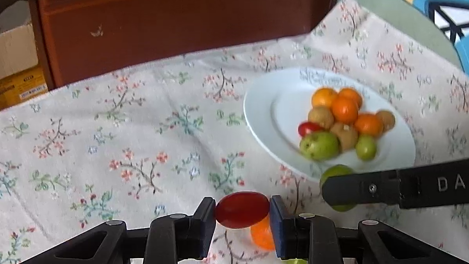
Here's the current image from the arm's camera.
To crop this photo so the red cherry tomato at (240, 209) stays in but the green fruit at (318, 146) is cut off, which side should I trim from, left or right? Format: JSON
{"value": "right"}
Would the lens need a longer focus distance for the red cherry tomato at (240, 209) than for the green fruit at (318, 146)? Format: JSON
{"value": "no"}
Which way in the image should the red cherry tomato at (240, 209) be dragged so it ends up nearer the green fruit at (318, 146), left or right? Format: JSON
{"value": "right"}
